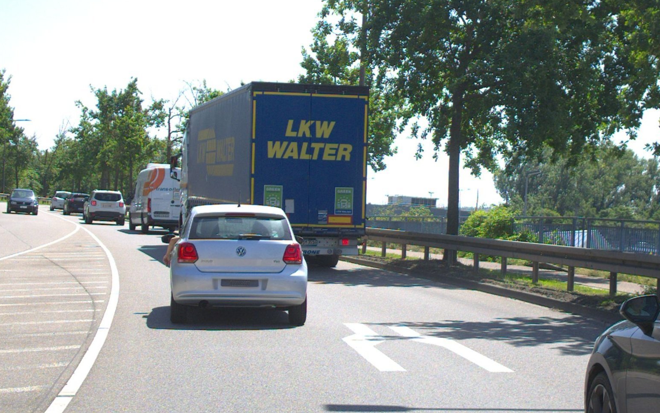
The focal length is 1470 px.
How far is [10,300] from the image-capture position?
823 inches

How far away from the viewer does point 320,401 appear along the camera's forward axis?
11.1 meters

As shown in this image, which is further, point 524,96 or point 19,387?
point 524,96

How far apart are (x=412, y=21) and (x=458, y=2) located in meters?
1.34

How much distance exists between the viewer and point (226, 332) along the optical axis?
55.5 feet

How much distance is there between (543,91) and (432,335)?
573 inches

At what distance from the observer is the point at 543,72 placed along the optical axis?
97.7 feet

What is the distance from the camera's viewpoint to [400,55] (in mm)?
32037

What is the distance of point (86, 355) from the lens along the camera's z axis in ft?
46.0

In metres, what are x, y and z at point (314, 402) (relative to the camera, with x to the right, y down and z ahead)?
(-0.11, 1.48, 11.13)

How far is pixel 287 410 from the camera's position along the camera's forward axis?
1087cm

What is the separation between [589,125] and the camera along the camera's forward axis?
3252 centimetres

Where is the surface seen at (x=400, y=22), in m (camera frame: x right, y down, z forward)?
(1.51, -3.88, 31.28)

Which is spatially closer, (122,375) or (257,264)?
(122,375)

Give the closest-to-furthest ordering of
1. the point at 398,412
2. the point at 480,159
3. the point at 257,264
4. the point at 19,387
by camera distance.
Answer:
the point at 398,412, the point at 19,387, the point at 257,264, the point at 480,159

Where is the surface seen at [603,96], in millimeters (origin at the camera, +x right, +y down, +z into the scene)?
(6089, -2425, 32755)

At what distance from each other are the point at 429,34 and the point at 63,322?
15255mm

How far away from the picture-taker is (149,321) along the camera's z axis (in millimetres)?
17893

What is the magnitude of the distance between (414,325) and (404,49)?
570 inches

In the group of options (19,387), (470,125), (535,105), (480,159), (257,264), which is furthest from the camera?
(480,159)

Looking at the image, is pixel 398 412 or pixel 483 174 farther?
pixel 483 174

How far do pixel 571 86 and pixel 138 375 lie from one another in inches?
802

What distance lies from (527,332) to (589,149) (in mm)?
15705
